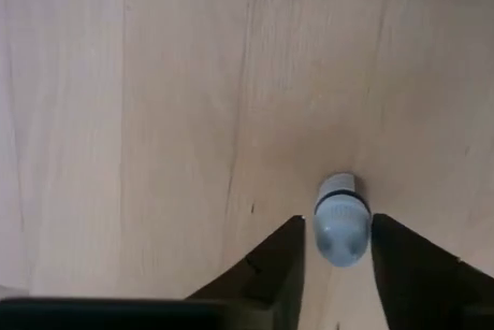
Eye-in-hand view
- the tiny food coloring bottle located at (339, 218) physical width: 1.8 cm
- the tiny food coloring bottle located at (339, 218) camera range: 10.0 cm
